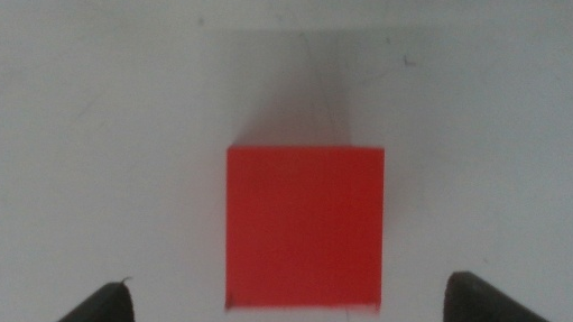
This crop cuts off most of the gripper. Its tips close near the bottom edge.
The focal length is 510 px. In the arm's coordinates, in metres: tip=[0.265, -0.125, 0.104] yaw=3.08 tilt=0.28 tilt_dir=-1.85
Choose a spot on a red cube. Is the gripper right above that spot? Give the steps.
Red cube: pixel (304, 229)
Where the gripper would land: (284, 269)
Gap right in the image ≈ 0.007 m
Gap up in the image ≈ 0.012 m
Image right, in the arm's axes = (cos(yaw), sin(yaw)) = (cos(3.08), sin(3.08)) = (-0.998, 0.062)
Image up, in the arm's axes = (-sin(yaw), cos(yaw)) = (-0.062, -0.998)
Move = gap right * image right + gap up * image up = 0.007 * (-0.998, 0.062) + 0.012 * (-0.062, -0.998) = (-0.008, -0.012) m
Target = tip + move = (0.265, -0.125) + (-0.008, -0.012) = (0.257, -0.137) m
Length of the move = sqrt((-0.008)^2 + (-0.012)^2) = 0.014 m
Lined up (within 0.02 m)? 0.014 < 0.02, so yes
